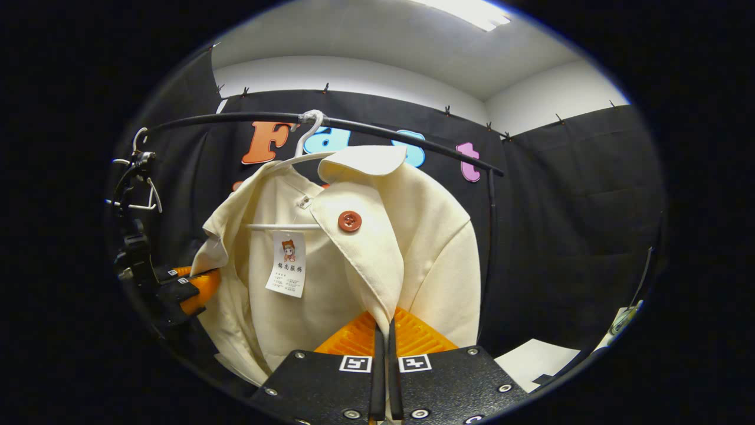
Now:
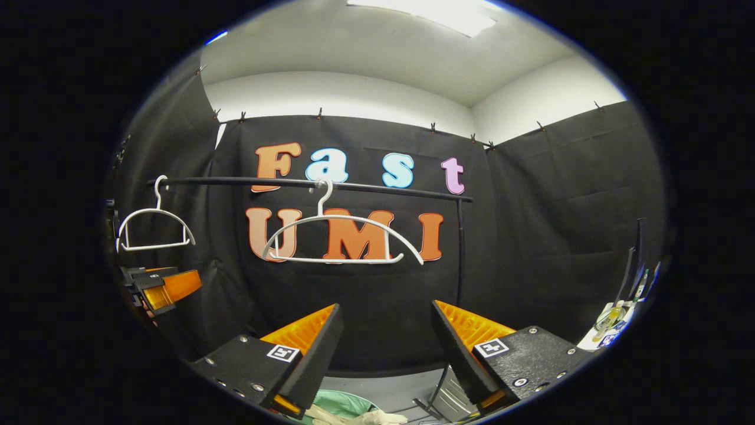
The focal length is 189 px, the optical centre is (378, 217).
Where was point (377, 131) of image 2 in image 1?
[386, 108]
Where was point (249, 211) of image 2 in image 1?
[236, 185]
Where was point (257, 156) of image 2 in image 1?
[253, 128]
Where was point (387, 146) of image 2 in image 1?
[398, 123]
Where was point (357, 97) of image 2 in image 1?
[368, 81]
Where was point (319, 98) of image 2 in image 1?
[328, 78]
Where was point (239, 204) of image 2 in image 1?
[227, 178]
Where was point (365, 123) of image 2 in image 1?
[375, 99]
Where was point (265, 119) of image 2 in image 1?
[268, 93]
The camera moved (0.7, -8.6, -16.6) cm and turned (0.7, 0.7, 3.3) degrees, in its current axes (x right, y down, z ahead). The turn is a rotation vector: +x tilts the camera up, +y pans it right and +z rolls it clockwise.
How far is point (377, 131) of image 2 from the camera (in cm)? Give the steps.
Match in image 1: (386, 108)
Lens distortion: too large to triangulate
Estimated depth ≈ 115.8 cm
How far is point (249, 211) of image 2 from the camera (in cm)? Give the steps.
Match in image 1: (236, 185)
Lens distortion: too large to triangulate
Estimated depth ≈ 88.1 cm
